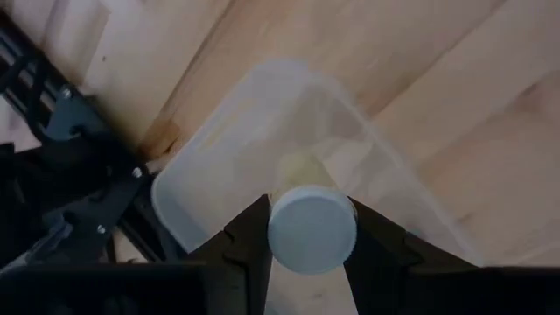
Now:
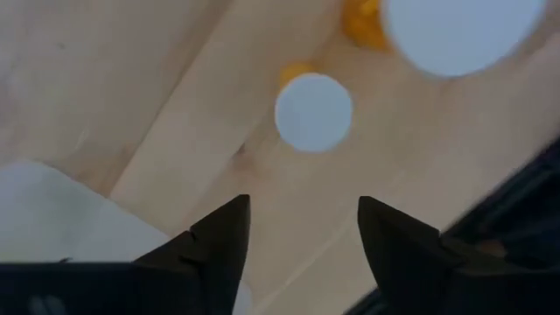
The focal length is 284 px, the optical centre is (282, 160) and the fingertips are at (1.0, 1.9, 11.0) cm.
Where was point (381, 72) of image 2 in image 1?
out of view
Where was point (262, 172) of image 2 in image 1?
[547, 116]
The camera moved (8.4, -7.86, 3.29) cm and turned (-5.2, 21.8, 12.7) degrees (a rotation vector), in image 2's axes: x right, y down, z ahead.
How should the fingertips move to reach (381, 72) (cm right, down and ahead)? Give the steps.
Same point in image 1: out of view, so can't triangulate
Depth by eye ≈ 14.9 cm
Right of the camera = (x - centre x) × depth / focal length = (381 - 282) × 14.9 / 284 = 5.2 cm
Down from the camera = (y - centre y) × depth / focal length = (72 - 160) × 14.9 / 284 = -4.6 cm
Offset = (right, down, depth) - fingertips = (5.2, -4.6, 14.9) - (1.0, 1.9, 11.0) = (4.2, -6.5, 3.9) cm
Between the fingers? no
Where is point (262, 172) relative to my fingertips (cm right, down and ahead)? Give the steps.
Same point in image 1: (547, 116)
Lens distortion: small
Without the rotation = (547, 116) rotated by (5.2, -21.8, -12.7) degrees = (382, 65)
Parallax in x = 382 - 262 = 120 px
Pixels from centre = 382 - 282 = 100 px
Depth = (focal length × move right - pixels from centre × move ahead) / parallax = (284 × 8.4 - 100 × 3.29) / 120 = (2385.6 - 329) / 120 = 2056.6 / 120 = 17.1 cm
Right of the camera = (x - centre x) × depth / focal length = (262 - 282) × 17.1 / 284 = -1.2 cm
Down from the camera = (y - centre y) × depth / focal length = (172 - 160) × 17.1 / 284 = 0.7 cm
Offset = (right, down, depth) - fingertips = (-1.2, 0.7, 17.1) - (1.0, 1.9, 11.0) = (-2.2, -1.2, 6.1) cm
Between the fingers? no
